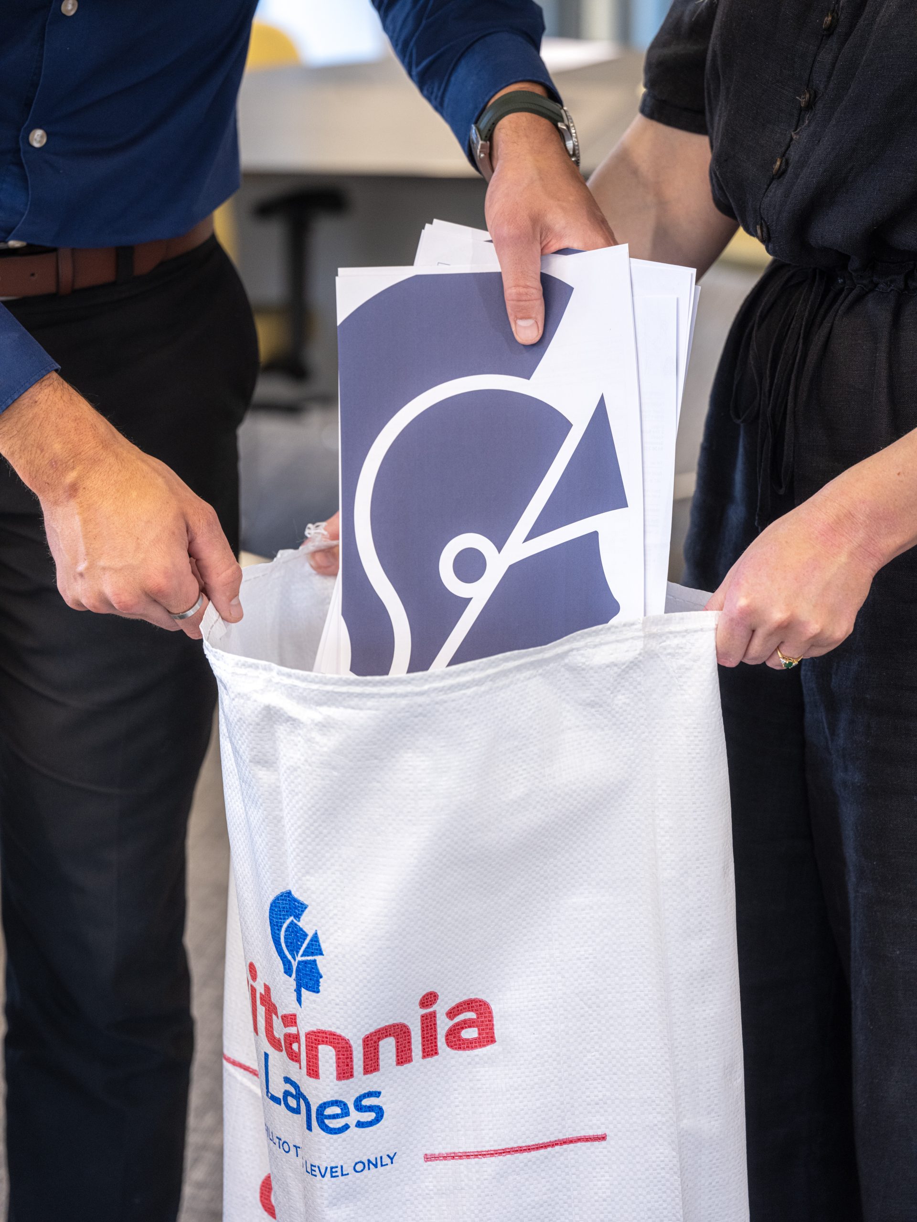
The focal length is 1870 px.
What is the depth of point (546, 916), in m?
1.011
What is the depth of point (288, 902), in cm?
99.2
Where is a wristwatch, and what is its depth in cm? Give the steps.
Pixel: (512, 108)
Opposite edges: (471, 133), (570, 115)
Span in pixels = √((570 − 471)² + (133 − 115)²) = 101 px
Actual span ≈ 6.6 cm
Distance = focal length × actual span / span in pixels = 1870 × 6.6 / 101 = 122.2 cm
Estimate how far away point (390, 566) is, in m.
1.080
